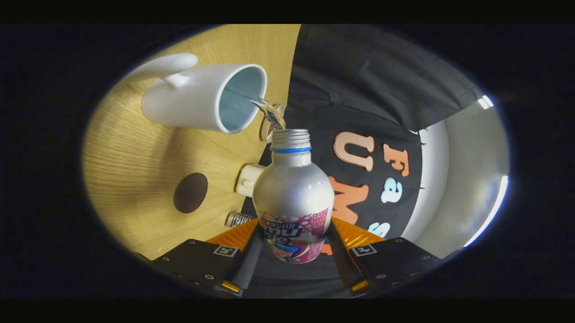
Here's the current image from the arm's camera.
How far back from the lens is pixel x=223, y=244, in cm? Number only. 8.5
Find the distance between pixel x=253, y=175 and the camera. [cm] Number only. 45.6
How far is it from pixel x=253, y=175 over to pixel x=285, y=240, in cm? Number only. 37.1
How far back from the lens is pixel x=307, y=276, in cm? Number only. 67.0
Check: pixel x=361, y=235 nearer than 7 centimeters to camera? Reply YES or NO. NO.
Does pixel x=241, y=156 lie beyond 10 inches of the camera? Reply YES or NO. YES.
